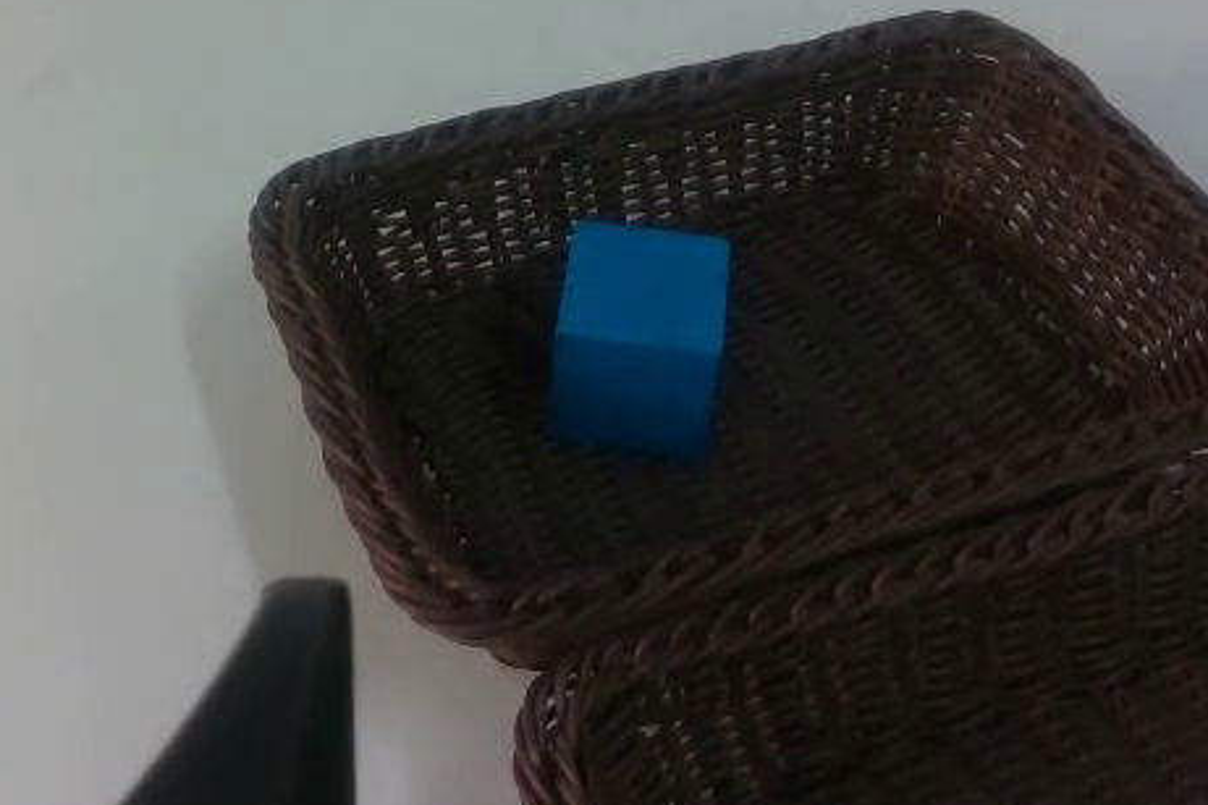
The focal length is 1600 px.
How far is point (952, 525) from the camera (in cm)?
43.1
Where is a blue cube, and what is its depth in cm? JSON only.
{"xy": [643, 308], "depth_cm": 47.9}
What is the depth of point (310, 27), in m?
0.688
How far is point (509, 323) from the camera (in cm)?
54.6
